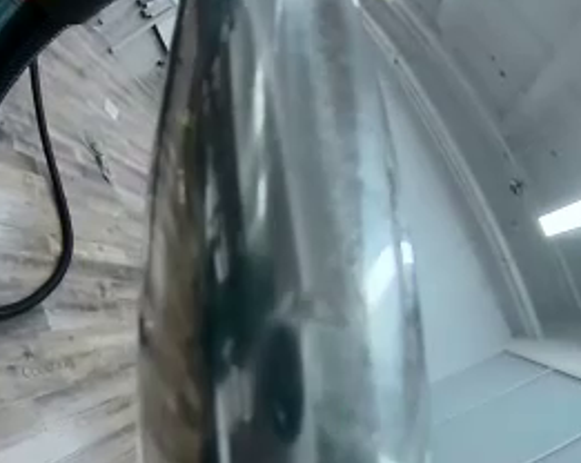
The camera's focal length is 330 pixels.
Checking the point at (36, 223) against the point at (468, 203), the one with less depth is the point at (36, 223).
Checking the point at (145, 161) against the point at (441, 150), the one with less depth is the point at (145, 161).
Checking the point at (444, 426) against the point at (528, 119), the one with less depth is the point at (444, 426).
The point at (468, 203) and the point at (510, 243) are 71cm apart.
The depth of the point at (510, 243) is 373cm.
